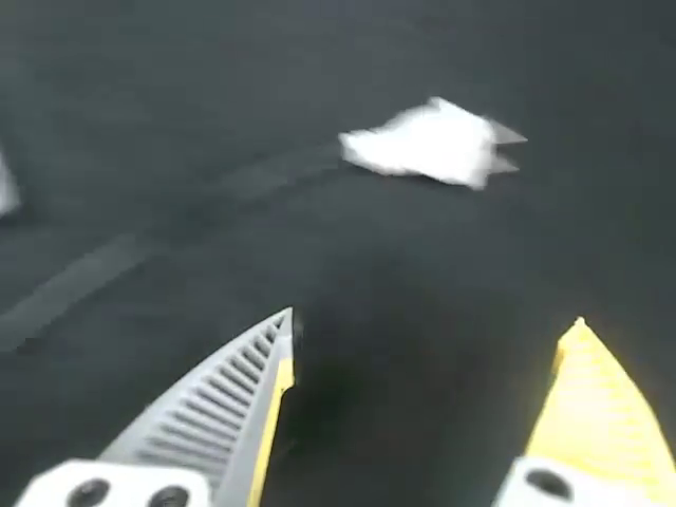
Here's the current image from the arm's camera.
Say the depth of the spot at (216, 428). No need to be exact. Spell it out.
Nine centimetres
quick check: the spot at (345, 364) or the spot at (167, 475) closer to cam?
The spot at (167, 475)
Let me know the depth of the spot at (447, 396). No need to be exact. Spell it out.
Eighteen centimetres
